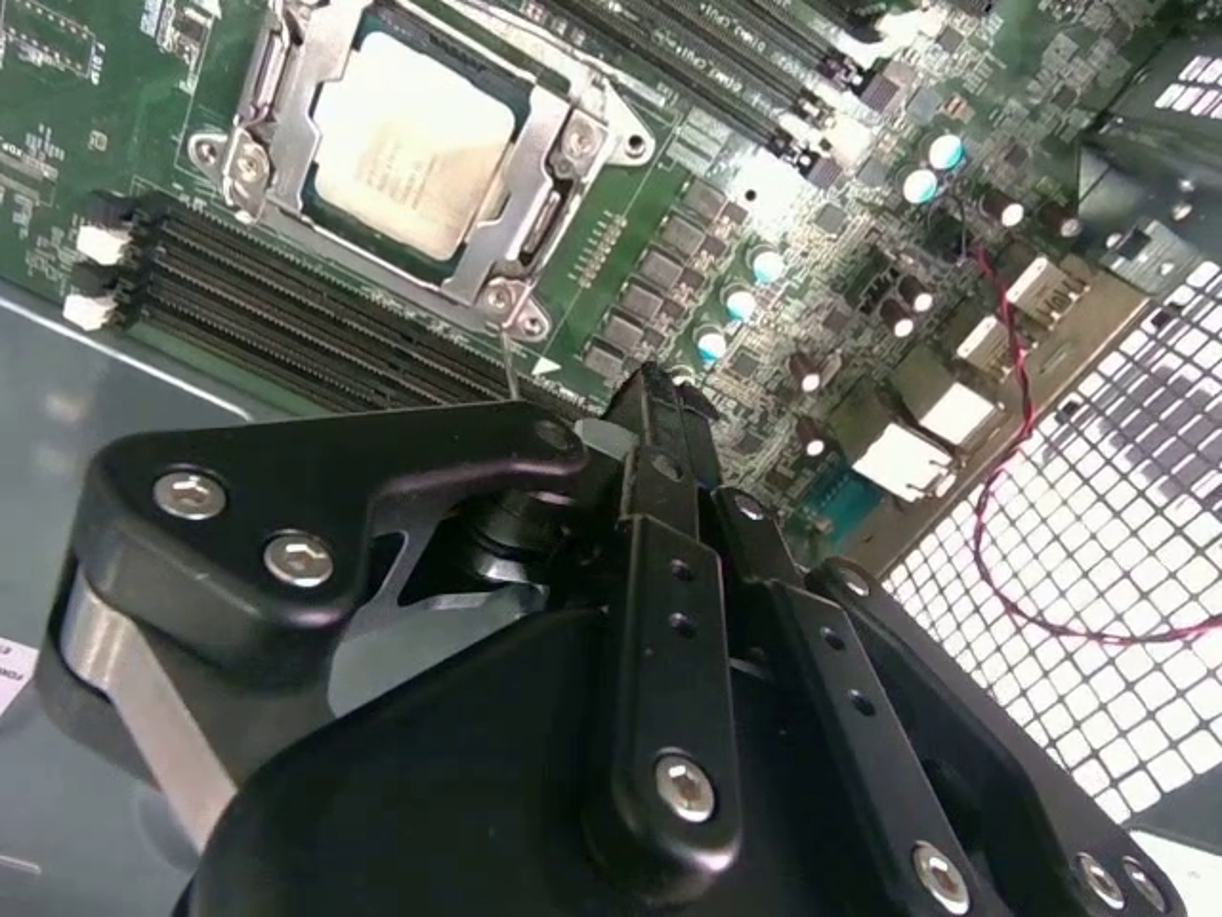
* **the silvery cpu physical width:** 0.048 metres
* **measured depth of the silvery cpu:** 0.182 metres
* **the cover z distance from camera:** 0.187 metres
